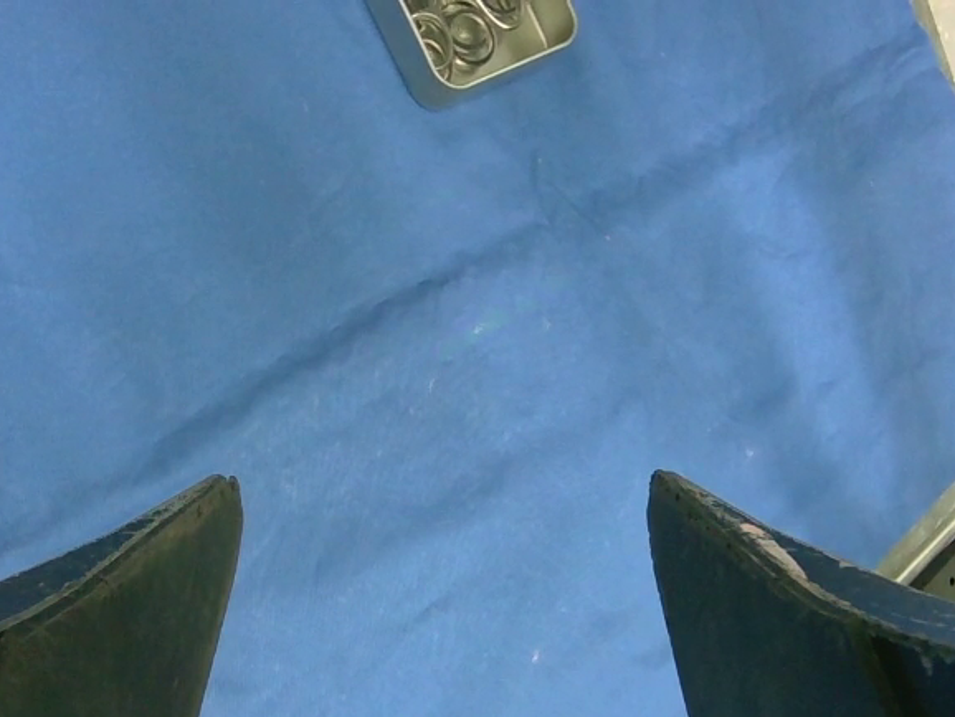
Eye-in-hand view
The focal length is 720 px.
Looking down the gripper's axis, the fingertips are behind the small rectangular steel tray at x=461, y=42 by 28 cm.
With respect to the fingers, the cloth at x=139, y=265 is located on the left.
For the fingertips to be even with the cloth, the arm must advance 15 cm.
